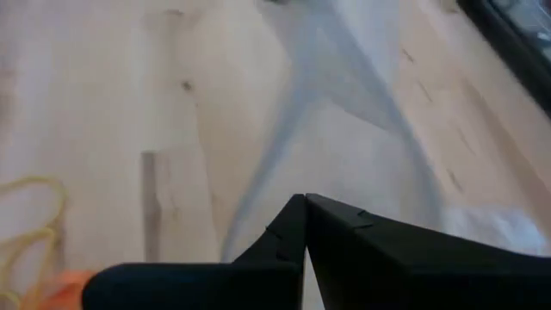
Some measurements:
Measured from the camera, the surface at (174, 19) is 27cm away.
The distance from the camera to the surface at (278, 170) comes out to 21cm.
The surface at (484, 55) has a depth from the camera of 29cm.
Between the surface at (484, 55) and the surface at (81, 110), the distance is 38cm.
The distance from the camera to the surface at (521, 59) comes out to 28cm.
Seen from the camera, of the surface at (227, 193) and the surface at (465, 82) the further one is the surface at (465, 82).
